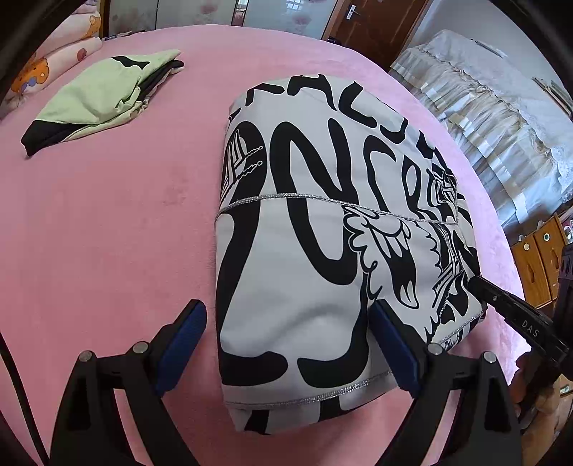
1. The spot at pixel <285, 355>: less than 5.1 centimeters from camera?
no
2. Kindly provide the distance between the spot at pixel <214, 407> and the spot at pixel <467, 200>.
479 millimeters
